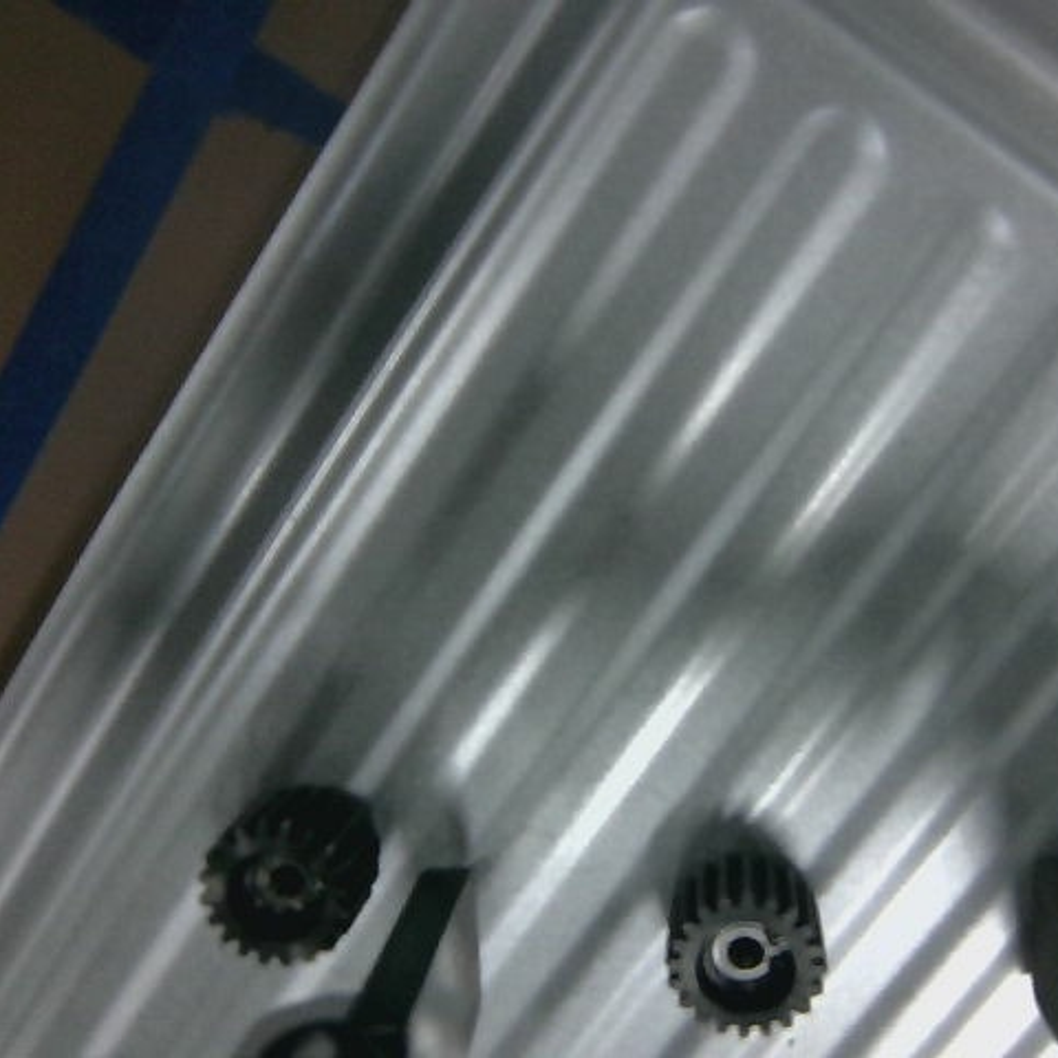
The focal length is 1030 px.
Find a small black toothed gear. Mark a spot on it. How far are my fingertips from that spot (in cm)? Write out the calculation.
Where the fingertips would meet: at (747, 898), depth ≈ 16.0 cm
Small black toothed gear: at (294, 869), depth ≈ 14.1 cm
Forward = object depth − fingertip depth = 14.1 − 16.0 = -1.9 cm
Right of the fingertips ≈ -6.4 cm
Down from the fingertips ≈ -1.1 cm
Straight-line distance = √(forward² + right² + down²) = √((-1.9)² + (-6.4)² + (-1.1)²) = 6.8 cm
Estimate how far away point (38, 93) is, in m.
0.135
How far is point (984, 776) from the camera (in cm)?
14.3
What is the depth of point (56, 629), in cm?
14.6
